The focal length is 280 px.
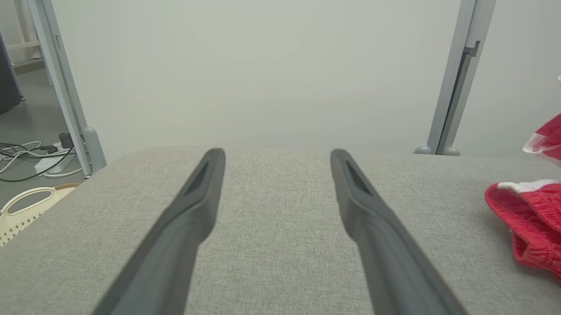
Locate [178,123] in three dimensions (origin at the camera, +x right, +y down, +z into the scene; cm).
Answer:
(-28.7, -9.7, 78.0)

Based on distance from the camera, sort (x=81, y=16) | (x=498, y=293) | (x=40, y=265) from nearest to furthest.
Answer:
(x=498, y=293) < (x=40, y=265) < (x=81, y=16)

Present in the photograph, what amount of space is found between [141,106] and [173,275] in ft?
2.663

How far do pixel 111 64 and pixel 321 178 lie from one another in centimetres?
67.9

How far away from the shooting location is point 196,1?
0.610 meters

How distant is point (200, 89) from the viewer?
719 millimetres

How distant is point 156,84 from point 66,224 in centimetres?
50.9

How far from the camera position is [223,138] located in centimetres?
78.2

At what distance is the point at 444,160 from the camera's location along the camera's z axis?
0.406 metres

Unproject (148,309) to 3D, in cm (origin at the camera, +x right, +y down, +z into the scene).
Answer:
(-2.7, 3.1, 5.7)

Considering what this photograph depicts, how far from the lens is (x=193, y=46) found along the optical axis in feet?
2.180

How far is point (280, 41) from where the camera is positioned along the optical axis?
0.630m

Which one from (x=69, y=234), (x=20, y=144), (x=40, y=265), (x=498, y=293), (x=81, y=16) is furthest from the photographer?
(x=20, y=144)

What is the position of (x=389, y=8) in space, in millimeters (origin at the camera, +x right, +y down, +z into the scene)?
(235, -322, 563)

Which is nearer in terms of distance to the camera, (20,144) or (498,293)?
(498,293)

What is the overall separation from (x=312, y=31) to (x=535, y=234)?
0.543m

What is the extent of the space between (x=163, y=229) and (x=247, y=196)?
10.16 inches

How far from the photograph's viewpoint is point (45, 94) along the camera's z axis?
180.5cm

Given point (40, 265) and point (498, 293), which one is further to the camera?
point (40, 265)

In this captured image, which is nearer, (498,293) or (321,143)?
(498,293)

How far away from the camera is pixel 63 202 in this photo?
1.191ft

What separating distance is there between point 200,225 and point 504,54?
0.757m

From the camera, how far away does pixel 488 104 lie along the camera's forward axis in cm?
63.4
